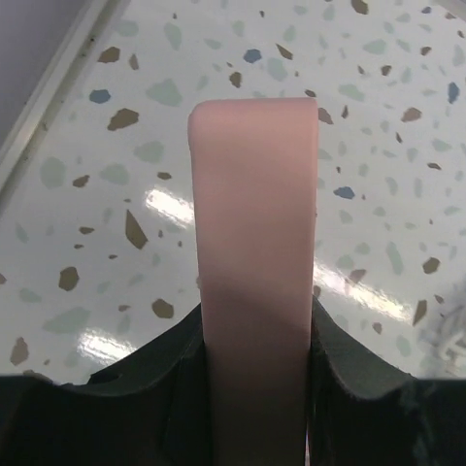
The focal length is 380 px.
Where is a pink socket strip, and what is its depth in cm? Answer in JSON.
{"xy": [253, 148], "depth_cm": 8.5}
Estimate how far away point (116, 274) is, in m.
0.301
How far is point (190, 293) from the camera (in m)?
0.312
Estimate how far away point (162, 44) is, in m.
0.314
